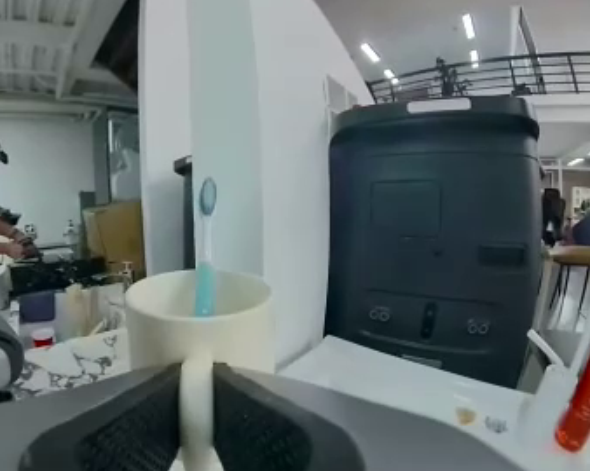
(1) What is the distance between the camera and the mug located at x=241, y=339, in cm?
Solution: 11.4
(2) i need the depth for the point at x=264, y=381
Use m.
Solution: 0.095
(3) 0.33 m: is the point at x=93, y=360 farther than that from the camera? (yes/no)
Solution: yes
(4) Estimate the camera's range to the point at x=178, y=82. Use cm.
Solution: 127.2
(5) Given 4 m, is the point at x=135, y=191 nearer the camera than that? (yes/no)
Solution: yes
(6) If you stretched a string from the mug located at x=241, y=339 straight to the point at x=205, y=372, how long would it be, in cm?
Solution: 2.3
